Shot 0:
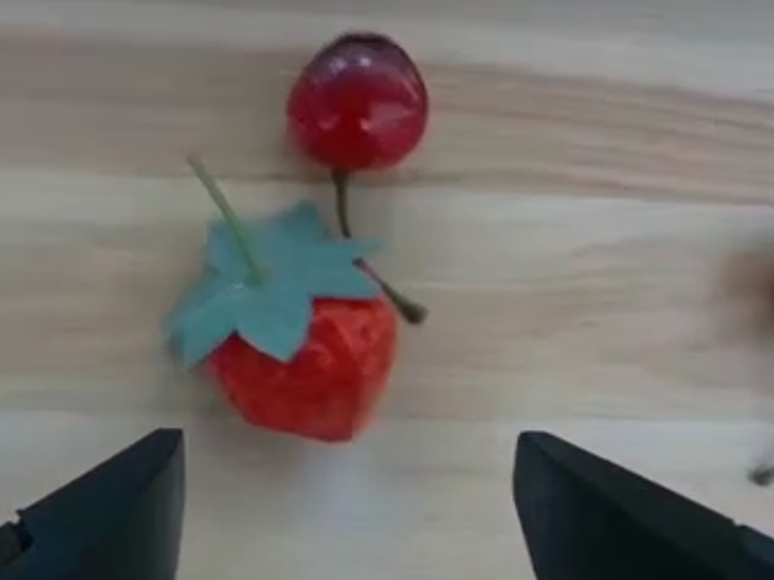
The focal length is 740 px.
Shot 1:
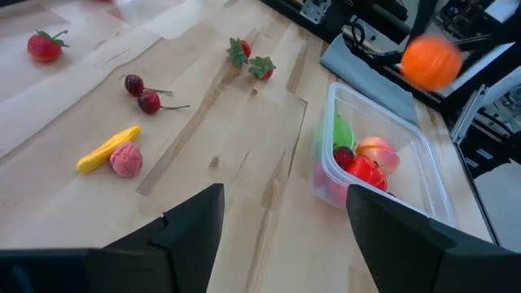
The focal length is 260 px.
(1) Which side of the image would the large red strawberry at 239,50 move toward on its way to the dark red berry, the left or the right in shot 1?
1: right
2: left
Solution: 2
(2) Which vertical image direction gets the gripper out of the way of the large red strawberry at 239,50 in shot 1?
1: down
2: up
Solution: 1
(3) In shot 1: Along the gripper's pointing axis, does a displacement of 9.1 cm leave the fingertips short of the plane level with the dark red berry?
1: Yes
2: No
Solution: 1
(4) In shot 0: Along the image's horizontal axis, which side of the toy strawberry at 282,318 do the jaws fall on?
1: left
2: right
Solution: 2
